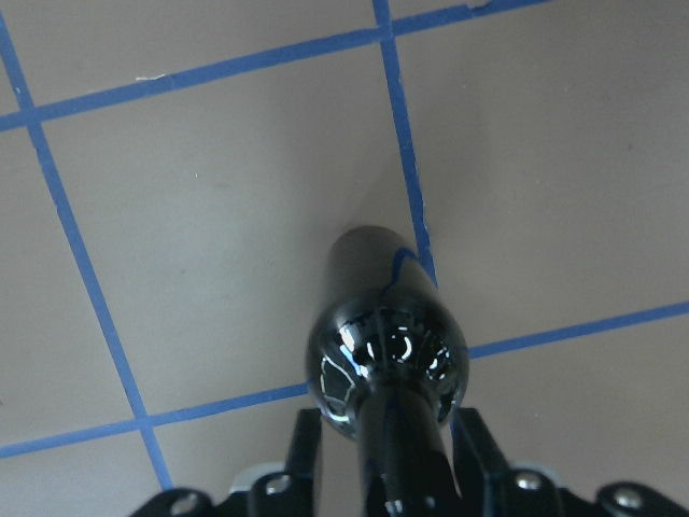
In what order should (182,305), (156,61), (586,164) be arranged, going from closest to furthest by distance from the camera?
(156,61) < (586,164) < (182,305)

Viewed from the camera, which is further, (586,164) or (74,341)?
(74,341)

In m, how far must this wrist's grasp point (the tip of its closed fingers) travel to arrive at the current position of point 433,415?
0.021

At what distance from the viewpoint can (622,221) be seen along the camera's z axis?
0.357 m

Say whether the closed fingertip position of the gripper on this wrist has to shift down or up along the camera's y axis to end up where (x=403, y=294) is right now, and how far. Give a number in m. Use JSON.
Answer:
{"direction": "up", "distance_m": 0.043}

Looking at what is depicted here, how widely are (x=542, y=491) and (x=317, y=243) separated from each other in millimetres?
264

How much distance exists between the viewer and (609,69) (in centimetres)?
32.9

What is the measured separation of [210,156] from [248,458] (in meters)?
0.241

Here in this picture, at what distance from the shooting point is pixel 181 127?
335 millimetres

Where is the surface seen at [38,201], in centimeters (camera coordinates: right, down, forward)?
(-21.7, -3.9, 34.7)

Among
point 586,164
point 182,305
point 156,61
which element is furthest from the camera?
point 182,305

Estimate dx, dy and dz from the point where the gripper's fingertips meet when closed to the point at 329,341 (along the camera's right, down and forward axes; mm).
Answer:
(-20, -24, 45)

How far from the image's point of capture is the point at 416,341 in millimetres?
198

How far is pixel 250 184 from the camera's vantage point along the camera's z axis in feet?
1.135

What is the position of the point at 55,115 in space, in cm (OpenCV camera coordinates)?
(-19.6, -9.5, 33.2)

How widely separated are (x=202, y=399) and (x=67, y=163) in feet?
0.651

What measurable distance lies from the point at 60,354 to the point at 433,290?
299mm

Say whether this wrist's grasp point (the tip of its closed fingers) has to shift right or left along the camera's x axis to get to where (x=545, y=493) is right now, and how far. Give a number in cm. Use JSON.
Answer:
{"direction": "right", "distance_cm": 3.1}

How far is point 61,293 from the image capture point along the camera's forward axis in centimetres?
36.5

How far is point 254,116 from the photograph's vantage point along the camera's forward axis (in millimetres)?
334

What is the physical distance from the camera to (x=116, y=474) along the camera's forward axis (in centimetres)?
40.7

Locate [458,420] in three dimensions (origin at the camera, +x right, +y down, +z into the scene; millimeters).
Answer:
(33, 49, 150)

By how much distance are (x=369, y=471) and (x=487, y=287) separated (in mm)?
249

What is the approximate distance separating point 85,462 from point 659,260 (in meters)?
0.474

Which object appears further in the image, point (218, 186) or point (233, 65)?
point (218, 186)

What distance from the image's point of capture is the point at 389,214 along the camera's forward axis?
1.158 feet
